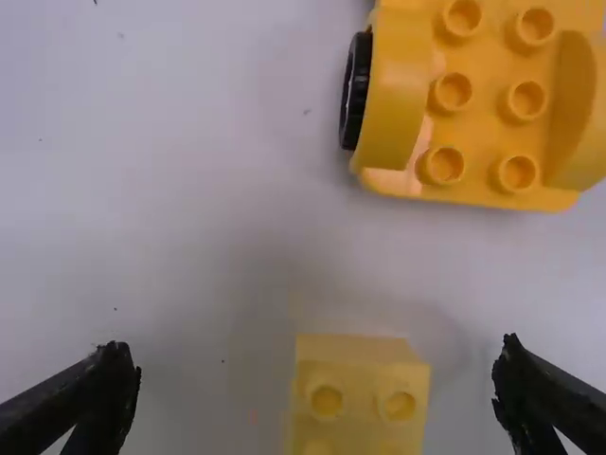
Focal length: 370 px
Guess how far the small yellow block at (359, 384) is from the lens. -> roughly 8.4 cm
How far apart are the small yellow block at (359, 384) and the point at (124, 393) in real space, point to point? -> roughly 5.7 cm
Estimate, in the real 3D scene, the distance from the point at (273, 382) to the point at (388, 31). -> roughly 9.3 cm
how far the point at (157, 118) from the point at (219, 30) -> roughly 3.0 cm
